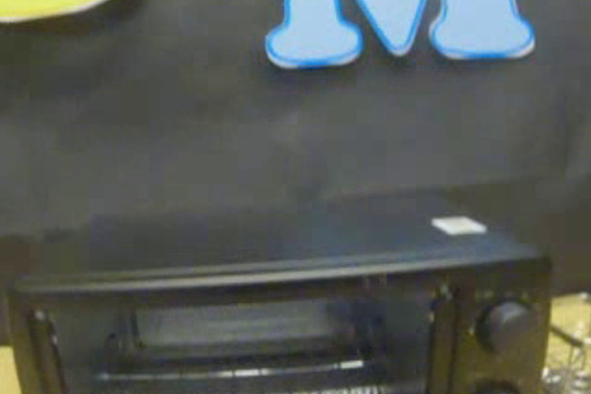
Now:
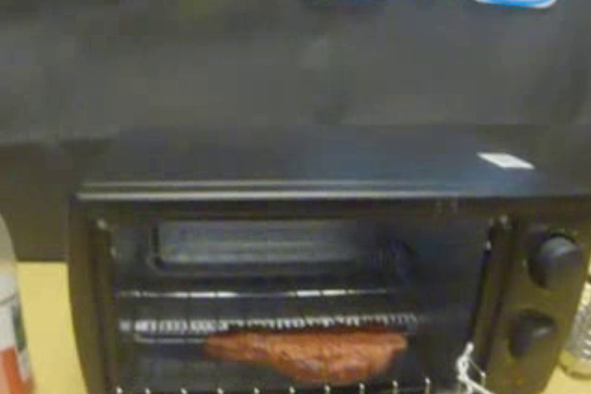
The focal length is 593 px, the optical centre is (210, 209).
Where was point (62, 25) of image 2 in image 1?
[39, 115]
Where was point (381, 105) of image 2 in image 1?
[360, 172]
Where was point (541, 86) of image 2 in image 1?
[528, 136]
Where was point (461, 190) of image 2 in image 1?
[397, 264]
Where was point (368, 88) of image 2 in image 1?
[345, 156]
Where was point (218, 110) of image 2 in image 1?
[195, 190]
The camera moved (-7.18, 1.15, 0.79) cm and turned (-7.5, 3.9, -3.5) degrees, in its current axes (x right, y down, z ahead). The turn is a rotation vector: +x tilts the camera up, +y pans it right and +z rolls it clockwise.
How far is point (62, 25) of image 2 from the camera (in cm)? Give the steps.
Same point in image 1: (39, 115)
Lens distortion: too large to triangulate
Depth by eye ≈ 65.9 cm
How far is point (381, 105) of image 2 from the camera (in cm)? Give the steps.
Same point in image 1: (360, 172)
Lens distortion: too large to triangulate
Depth by eye ≈ 70.8 cm
